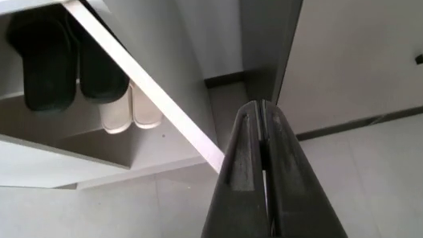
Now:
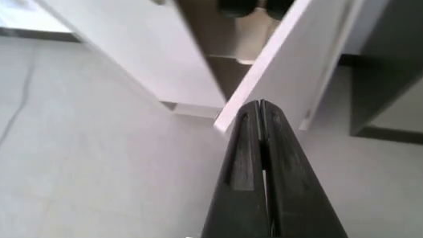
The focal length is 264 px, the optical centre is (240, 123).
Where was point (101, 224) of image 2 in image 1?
out of view
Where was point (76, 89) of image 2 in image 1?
out of view
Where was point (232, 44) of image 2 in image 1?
[94, 118]
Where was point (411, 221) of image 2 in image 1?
[337, 214]
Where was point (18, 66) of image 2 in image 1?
out of view
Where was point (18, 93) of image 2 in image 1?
out of view
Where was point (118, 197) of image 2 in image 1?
out of view
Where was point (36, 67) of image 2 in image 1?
out of view
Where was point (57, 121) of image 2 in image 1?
out of view
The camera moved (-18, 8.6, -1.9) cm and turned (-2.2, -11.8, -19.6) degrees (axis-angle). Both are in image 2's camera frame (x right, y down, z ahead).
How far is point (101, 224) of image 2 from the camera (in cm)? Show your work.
Same point in image 1: out of view, so can't triangulate
Depth ≈ 112.9 cm
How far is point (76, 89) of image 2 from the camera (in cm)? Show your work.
Same point in image 1: out of view, so can't triangulate
Depth ≈ 130.8 cm
